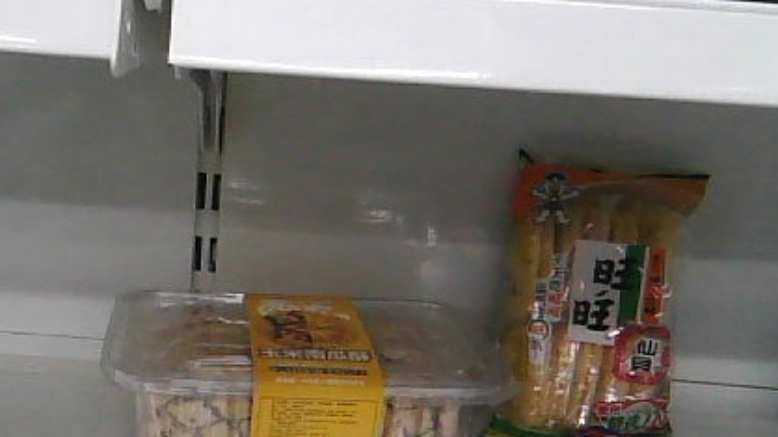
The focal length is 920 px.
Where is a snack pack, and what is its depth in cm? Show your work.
Pixel: (589, 356)
Edge pixels: (584, 426), (612, 173)
Apparent span = sqrt((612 - 584)**2 + (426 - 173)**2) = 255 px
True span ~ 17.7 cm
Distance = focal length * true span / apparent span = 920 * 17.7 / 255 = 63.9 cm
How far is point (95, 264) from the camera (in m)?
0.709
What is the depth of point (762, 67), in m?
0.285
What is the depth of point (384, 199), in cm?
68.3
